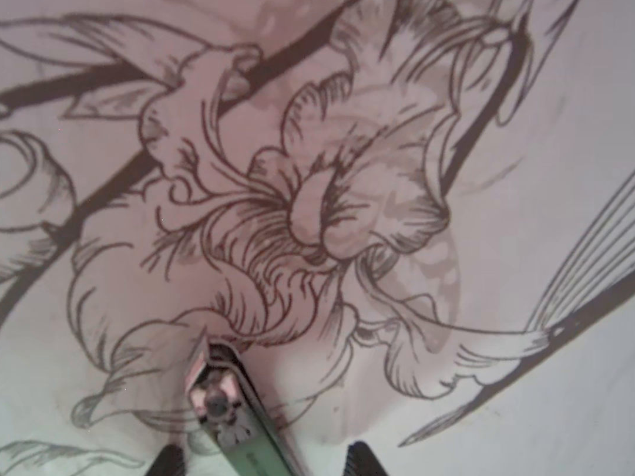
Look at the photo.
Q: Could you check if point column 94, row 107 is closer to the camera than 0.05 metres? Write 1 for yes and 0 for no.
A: 0
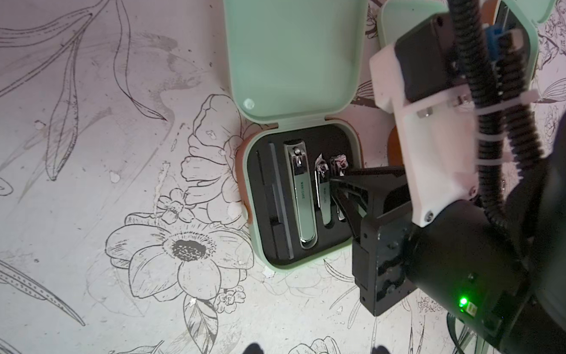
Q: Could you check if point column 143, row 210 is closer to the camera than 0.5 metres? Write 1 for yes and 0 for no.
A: 1
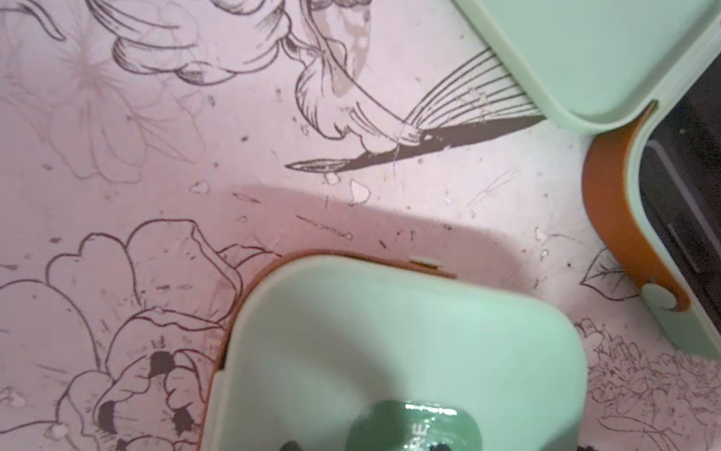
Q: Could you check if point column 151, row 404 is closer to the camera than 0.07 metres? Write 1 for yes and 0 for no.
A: 0
